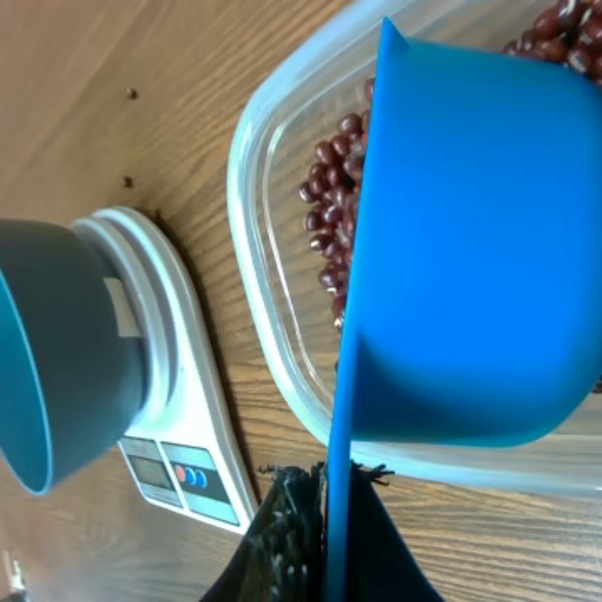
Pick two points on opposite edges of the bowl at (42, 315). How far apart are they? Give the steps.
Physical size ≈ 13.6 cm
Opposite edges: (5, 219), (92, 458)
Size in pixels = √((92 - 5)² + (458 - 219)²) = 254 px
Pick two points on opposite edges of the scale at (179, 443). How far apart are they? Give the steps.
Physical size ≈ 21.5 cm
Opposite edges: (112, 208), (201, 520)
Size in pixels = √((201 - 112)² + (520 - 208)²) = 324 px
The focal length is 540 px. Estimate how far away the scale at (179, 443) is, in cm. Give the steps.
Distance from the camera = focal length × physical size / size in pixels = 540 × 21.5 / 324 = 35.8 cm
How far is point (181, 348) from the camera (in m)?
0.319
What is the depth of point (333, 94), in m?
0.148
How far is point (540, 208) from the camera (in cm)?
9.4
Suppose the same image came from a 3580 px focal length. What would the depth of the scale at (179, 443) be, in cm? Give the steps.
Distance from the camera = focal length × physical size / size in pixels = 3580 × 21.5 / 324 = 237.6 cm
